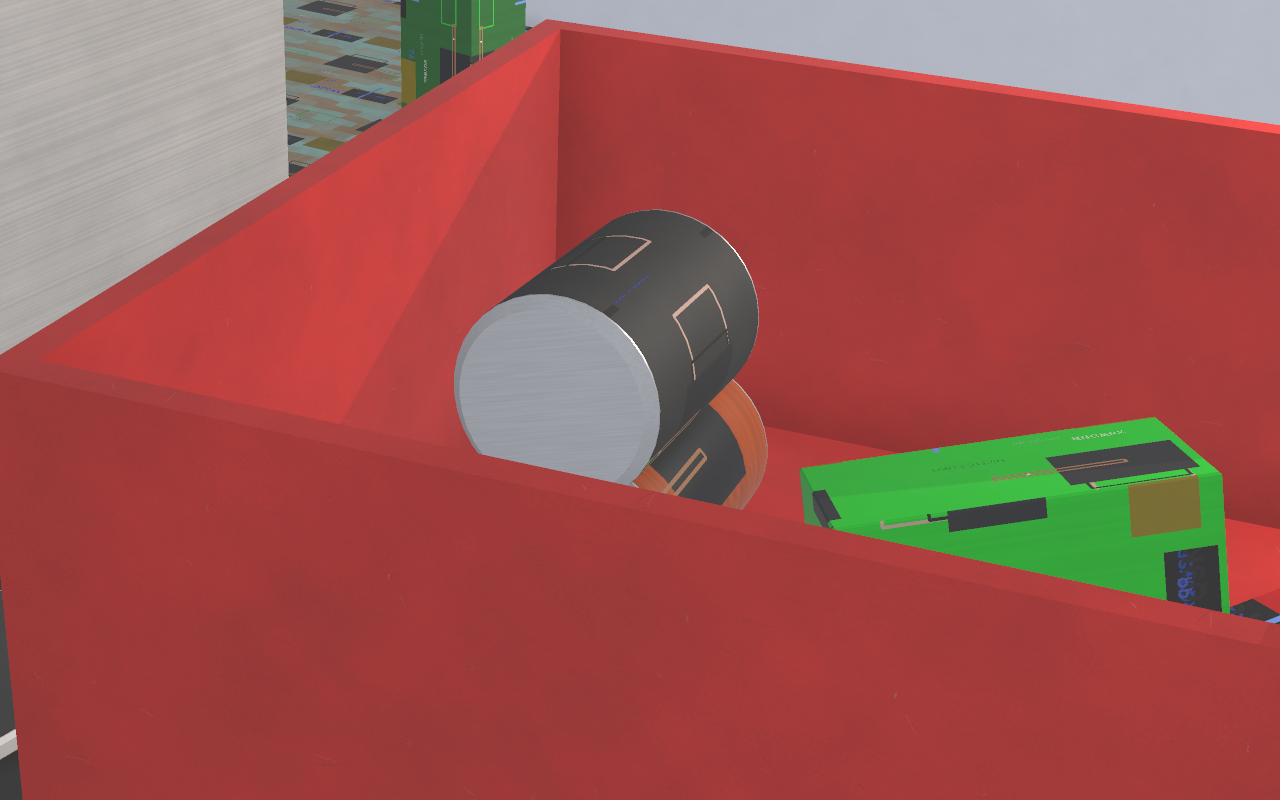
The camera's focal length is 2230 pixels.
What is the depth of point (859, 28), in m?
4.526
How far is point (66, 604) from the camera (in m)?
0.647
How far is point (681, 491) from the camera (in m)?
0.803
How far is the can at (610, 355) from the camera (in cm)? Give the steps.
Actual size: about 7.1 cm
Edge pixels: (533, 278), (683, 428)
Size in pixels = sqrt((683 - 533)^2 + (428 - 278)^2) = 212 px
Distance from the camera = focal length * actual size / size in pixels = 2230 * 7.1 / 212 = 74.7 cm
